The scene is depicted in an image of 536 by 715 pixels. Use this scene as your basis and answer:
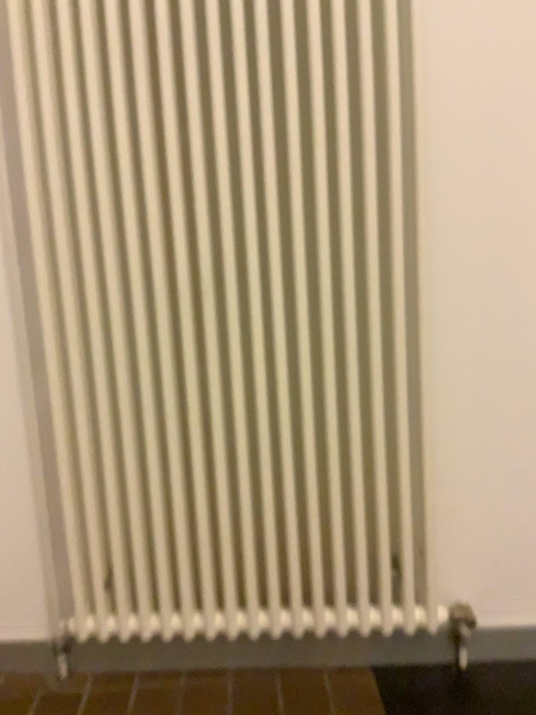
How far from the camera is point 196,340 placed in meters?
1.33

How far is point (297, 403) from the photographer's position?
1.29 m

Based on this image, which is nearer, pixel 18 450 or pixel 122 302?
pixel 122 302

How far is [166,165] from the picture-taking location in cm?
122

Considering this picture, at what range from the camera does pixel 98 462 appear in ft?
4.38

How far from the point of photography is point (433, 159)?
4.19 feet

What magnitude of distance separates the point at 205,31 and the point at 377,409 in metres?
0.78

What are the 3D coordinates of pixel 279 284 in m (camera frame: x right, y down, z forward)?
(0.02, -0.15, 1.31)

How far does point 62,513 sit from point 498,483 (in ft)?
3.10

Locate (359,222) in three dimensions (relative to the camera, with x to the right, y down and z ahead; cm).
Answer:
(19, -28, 131)

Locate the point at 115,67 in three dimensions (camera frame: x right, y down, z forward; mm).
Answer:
(-284, -541, 1196)

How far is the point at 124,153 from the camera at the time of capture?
123 centimetres

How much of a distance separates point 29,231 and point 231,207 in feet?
1.46

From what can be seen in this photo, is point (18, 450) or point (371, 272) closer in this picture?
point (371, 272)

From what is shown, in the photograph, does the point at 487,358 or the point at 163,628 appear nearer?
the point at 487,358

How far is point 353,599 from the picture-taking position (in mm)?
1359

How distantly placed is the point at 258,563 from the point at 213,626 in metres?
0.18

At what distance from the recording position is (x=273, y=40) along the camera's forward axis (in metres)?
1.17

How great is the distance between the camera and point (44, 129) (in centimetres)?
124

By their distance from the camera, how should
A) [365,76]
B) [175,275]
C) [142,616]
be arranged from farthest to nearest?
[142,616] > [175,275] > [365,76]

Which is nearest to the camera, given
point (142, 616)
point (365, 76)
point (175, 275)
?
point (365, 76)

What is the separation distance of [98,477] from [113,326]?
0.32m

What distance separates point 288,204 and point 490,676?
106cm
